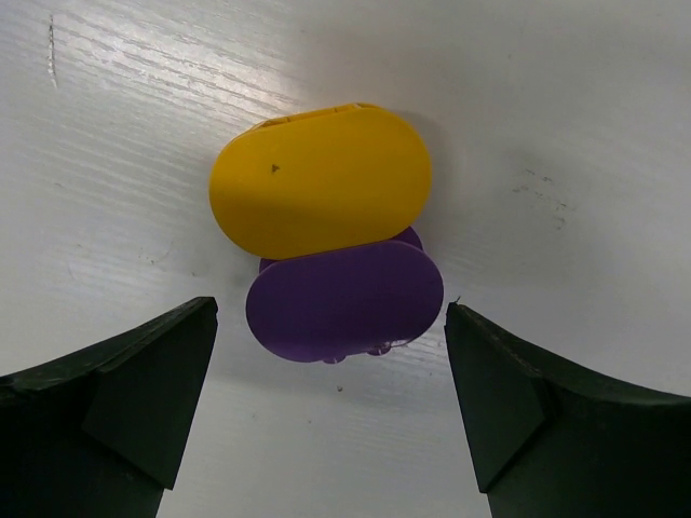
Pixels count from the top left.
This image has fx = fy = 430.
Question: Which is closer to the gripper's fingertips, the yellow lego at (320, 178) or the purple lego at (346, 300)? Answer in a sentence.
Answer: In the comparison of the yellow lego at (320, 178) and the purple lego at (346, 300), the gripper's nearest is the purple lego.

